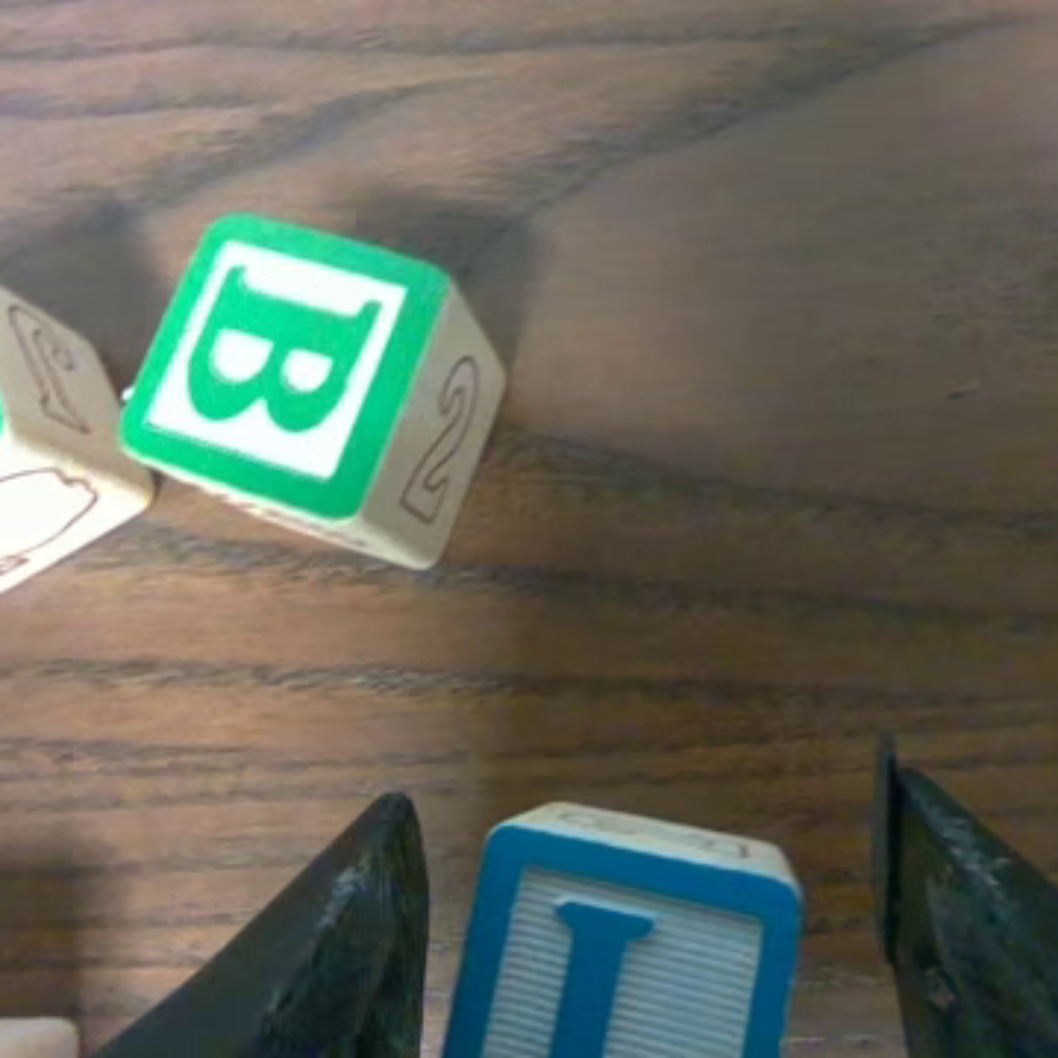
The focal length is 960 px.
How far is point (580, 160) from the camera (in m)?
0.141
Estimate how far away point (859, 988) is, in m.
0.112
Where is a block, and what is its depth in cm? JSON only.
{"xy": [321, 383], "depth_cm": 10.3}
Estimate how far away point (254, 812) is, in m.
0.123
